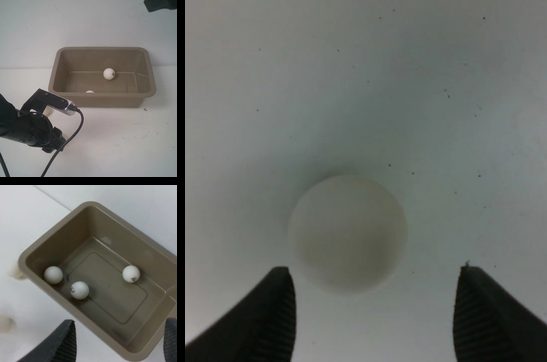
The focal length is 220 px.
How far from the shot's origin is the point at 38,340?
18.56 inches

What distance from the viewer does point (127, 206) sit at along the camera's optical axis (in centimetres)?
45.5

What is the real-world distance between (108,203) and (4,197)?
297 millimetres

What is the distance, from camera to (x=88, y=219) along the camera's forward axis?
0.53 metres

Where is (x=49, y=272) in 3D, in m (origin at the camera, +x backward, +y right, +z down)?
(-0.493, -0.083, -0.001)

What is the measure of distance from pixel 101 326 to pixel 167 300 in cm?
15.6

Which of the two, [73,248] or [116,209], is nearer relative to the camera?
[116,209]

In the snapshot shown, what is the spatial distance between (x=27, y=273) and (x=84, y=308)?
5.70 inches

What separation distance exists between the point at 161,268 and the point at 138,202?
0.496 ft

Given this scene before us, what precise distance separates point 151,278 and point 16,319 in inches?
12.40

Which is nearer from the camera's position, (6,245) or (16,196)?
(6,245)

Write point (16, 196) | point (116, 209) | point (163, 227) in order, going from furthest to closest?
point (16, 196)
point (116, 209)
point (163, 227)

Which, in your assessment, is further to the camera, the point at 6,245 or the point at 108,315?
the point at 6,245

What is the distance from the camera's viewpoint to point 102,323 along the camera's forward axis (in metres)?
0.48

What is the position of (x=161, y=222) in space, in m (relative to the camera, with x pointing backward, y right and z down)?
(-0.419, 0.141, -0.098)

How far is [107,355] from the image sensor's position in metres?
0.46

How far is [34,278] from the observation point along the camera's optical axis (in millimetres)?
429

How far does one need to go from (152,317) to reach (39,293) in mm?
255

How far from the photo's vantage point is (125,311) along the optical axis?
49.5 cm

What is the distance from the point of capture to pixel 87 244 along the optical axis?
1.861ft

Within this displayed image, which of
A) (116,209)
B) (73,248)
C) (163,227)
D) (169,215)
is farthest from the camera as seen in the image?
(73,248)

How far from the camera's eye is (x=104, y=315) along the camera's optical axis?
0.49 m

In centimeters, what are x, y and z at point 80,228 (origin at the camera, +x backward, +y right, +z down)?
(-52.4, -1.9, -10.5)
